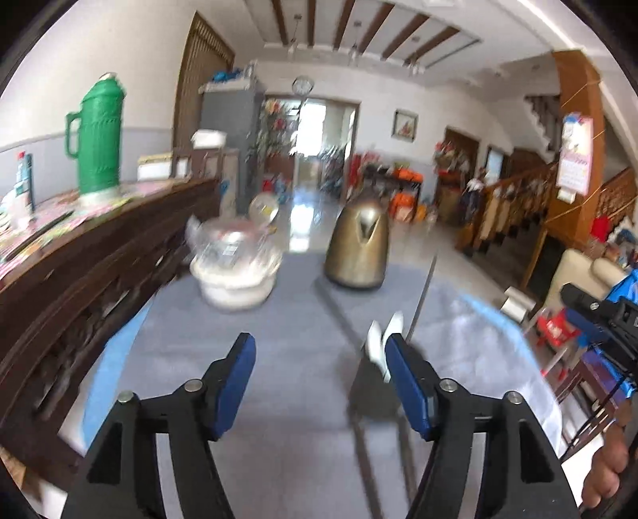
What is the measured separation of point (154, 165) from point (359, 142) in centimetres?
367.1

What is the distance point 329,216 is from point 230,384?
3520mm

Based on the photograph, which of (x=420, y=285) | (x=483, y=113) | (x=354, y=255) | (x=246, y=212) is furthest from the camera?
(x=483, y=113)

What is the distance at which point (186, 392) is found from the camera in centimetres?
7.0

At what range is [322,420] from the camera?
0.280 meters

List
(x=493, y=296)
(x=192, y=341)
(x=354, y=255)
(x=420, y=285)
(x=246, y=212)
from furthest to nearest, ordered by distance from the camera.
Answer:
(x=246, y=212), (x=493, y=296), (x=420, y=285), (x=354, y=255), (x=192, y=341)

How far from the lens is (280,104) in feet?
11.850

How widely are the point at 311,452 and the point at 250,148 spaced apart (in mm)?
2982

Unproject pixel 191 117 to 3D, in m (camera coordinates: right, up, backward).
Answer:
(-1.369, 1.677, -1.979)

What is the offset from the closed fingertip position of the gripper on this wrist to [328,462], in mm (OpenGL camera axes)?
(12, -187, -96)

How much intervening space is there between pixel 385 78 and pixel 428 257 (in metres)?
3.462

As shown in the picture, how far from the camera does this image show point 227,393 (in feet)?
0.250

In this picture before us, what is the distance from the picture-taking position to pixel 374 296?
22.63 inches

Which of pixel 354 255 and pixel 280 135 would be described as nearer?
pixel 354 255

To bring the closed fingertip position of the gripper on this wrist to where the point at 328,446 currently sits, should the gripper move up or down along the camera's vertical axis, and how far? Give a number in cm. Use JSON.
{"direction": "down", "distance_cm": 17.6}

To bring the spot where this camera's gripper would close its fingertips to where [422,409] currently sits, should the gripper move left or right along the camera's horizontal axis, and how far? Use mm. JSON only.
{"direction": "right", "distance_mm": 36}

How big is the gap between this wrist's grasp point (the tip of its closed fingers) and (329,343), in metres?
0.299

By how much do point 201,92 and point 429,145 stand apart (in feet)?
13.173

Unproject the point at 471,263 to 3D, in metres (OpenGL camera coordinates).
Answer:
(1.902, 0.132, -2.608)

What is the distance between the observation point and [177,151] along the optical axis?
1.231m

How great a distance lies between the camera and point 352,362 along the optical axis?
38.1cm

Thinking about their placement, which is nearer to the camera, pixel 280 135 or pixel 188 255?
pixel 188 255

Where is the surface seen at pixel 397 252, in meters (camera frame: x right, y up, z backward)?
(0.861, 0.233, -2.572)

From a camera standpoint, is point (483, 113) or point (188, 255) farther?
point (483, 113)

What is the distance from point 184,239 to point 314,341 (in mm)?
493

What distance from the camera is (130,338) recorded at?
1.083 ft

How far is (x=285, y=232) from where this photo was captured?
269.8 centimetres
